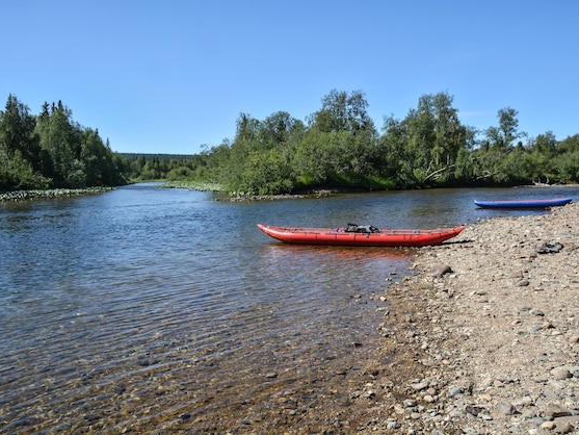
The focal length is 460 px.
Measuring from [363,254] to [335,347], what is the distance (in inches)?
438

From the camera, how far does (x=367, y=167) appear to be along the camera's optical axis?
262 feet

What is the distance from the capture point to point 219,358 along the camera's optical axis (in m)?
9.03

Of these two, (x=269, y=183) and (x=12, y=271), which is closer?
(x=12, y=271)

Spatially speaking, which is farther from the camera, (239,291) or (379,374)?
(239,291)

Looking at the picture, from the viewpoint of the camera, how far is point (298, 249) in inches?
875

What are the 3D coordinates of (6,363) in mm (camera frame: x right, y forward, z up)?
(-5661, 9051, -2924)

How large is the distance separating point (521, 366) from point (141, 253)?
18157 millimetres

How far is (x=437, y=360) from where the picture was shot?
837cm

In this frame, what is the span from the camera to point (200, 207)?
49800mm

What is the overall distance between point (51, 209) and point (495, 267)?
152ft

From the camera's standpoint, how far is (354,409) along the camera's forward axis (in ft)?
22.4

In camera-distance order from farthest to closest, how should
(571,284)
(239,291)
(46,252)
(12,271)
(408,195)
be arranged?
(408,195) > (46,252) > (12,271) > (239,291) > (571,284)

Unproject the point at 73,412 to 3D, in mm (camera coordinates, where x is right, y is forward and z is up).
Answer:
(-3374, 7077, -3042)

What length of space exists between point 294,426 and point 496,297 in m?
7.30

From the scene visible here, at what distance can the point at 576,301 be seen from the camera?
10320 mm

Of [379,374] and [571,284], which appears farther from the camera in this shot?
[571,284]

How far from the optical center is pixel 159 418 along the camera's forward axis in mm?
6780

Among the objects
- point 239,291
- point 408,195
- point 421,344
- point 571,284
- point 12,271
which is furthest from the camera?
point 408,195

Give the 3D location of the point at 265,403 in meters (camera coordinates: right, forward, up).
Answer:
(-0.38, 7.18, -2.91)

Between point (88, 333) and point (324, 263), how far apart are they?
996 centimetres

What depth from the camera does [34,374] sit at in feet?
28.0

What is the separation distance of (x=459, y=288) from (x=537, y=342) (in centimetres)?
479
